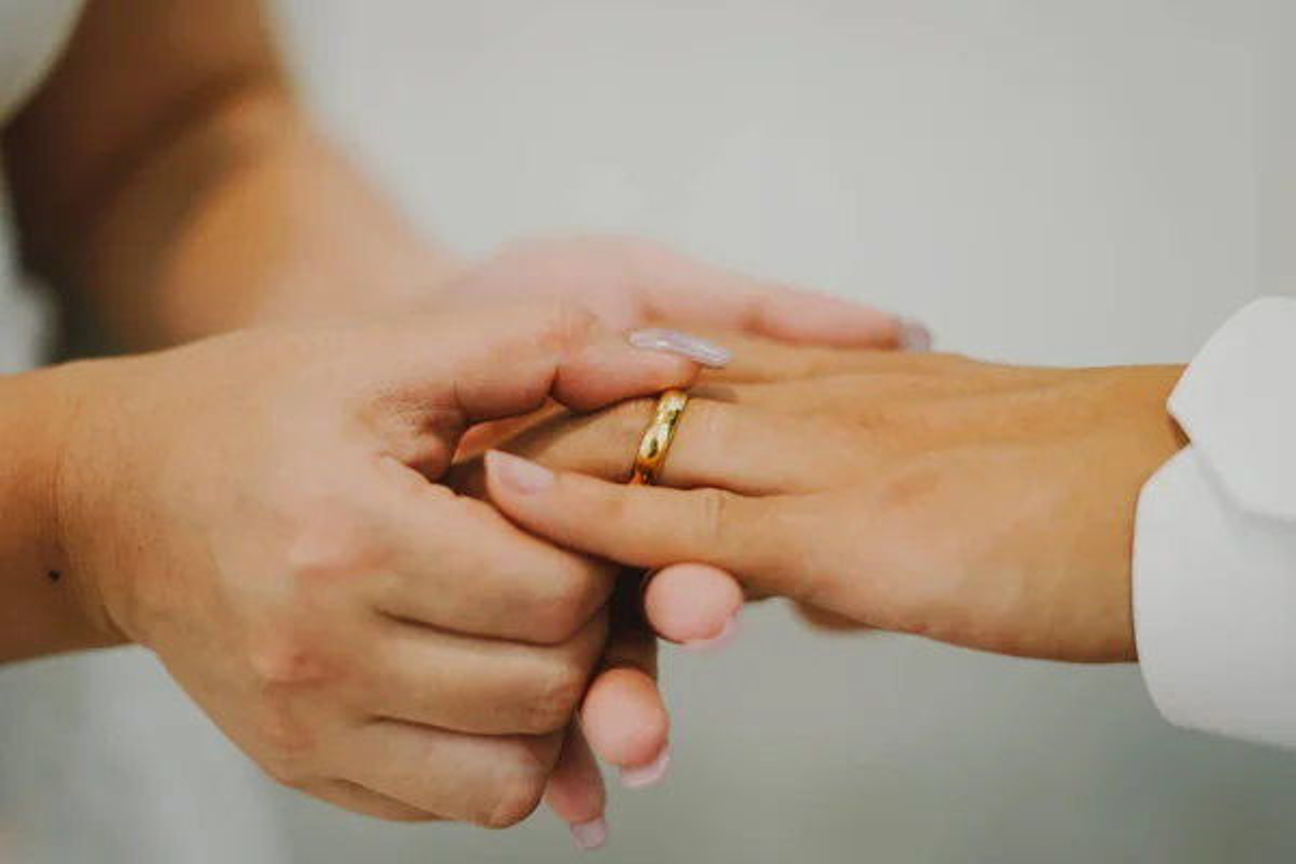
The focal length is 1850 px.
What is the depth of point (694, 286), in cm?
40.7
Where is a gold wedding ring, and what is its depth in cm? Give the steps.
Position in the image: (657, 437)
Edge pixels: (638, 484), (677, 392)
Size in the image = √((677 - 638)² + (484 - 392)²) = 100 px
Real size ≈ 1.9 cm
Distance from the camera = focal length × real size / size in the image = 1850 × 1.9 / 100 = 35.1 cm
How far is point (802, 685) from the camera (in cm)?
43.2
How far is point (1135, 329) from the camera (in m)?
0.45
